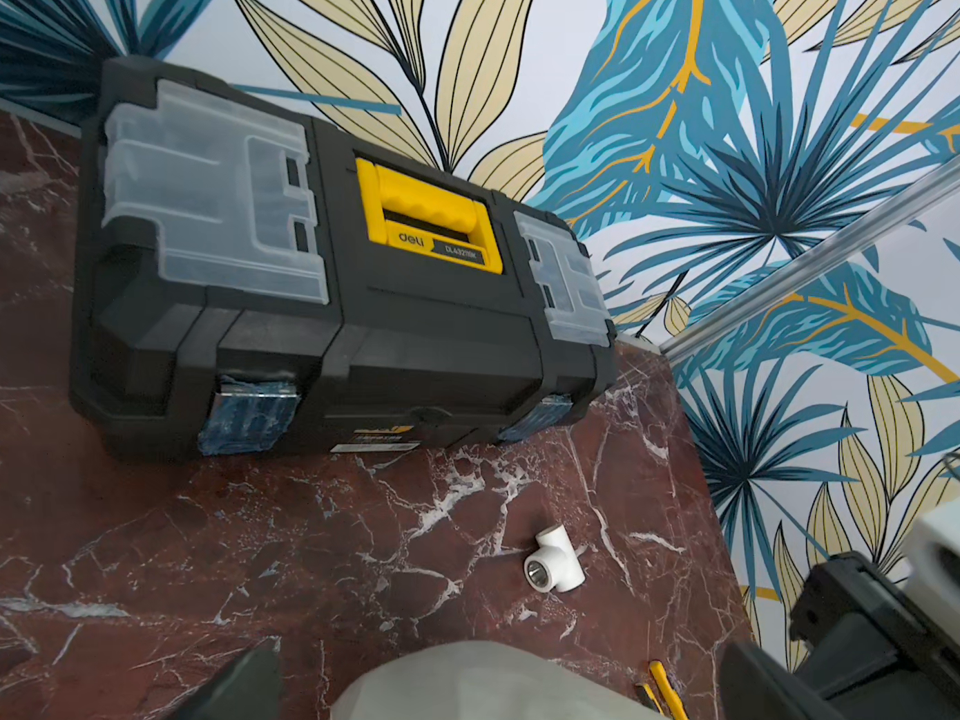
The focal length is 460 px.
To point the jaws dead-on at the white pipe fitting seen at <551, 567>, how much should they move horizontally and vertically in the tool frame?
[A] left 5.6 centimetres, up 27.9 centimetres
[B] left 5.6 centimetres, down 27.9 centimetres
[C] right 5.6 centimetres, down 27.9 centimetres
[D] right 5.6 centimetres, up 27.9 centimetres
[C]
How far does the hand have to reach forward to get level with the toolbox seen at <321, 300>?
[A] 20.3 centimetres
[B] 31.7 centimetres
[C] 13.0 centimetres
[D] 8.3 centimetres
[A]
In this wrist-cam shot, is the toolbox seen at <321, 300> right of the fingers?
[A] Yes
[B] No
[B]
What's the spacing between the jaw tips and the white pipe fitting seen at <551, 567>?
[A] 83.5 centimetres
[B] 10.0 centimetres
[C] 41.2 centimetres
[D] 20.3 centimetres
[C]
